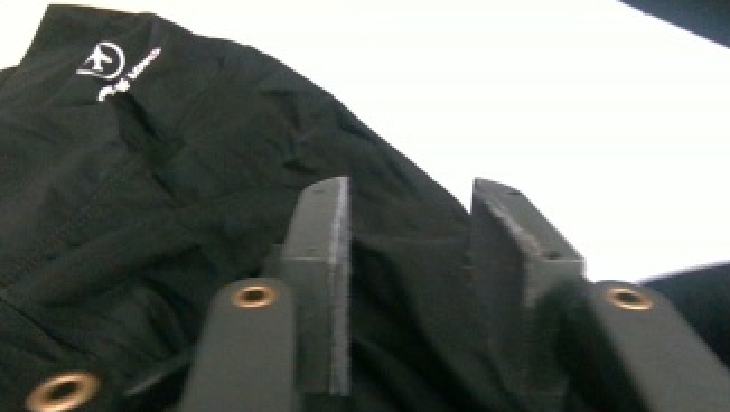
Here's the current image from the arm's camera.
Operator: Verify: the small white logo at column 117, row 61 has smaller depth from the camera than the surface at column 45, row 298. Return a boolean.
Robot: false
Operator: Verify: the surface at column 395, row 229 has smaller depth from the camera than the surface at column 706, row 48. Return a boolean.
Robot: true
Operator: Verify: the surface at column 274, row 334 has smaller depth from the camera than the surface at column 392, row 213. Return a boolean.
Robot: true
